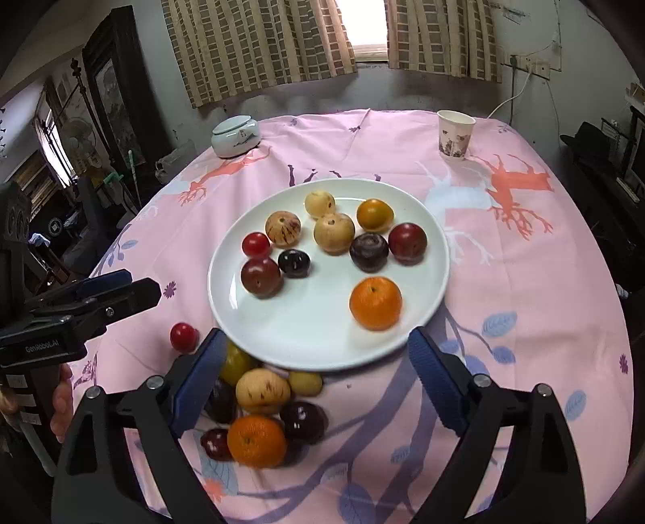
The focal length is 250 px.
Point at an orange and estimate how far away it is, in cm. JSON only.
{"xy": [375, 301], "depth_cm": 19.3}
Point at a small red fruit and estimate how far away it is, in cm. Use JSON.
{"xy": [184, 337], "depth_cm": 22.3}
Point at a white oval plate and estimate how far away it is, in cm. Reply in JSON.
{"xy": [305, 328], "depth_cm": 22.5}
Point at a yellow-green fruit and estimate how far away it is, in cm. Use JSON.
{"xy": [305, 384], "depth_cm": 17.7}
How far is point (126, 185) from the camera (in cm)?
142.6
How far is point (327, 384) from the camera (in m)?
0.193
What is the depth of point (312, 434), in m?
0.151
